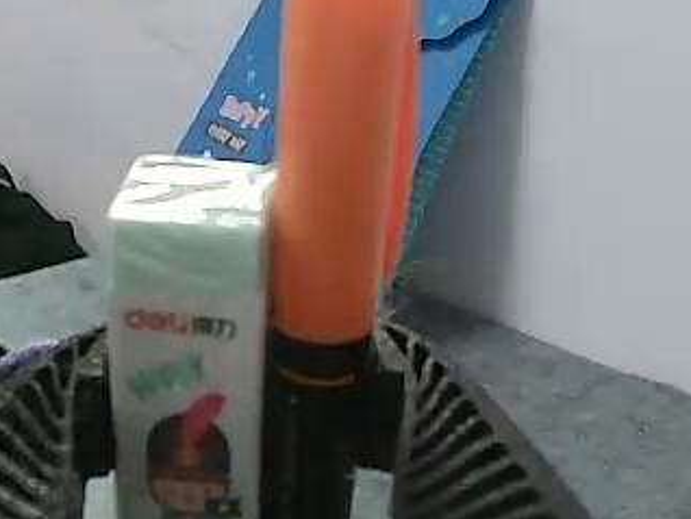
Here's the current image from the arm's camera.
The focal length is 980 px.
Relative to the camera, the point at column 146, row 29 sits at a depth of 868 mm.
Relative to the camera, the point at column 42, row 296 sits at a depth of 642 mm.
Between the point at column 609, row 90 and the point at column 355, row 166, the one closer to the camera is the point at column 355, row 166.
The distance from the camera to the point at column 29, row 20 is 1047 mm.
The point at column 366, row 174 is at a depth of 107 mm.
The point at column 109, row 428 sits 120 mm from the camera.
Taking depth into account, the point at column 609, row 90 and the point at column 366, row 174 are 443 mm apart.
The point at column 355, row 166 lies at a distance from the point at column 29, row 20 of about 1036 mm.
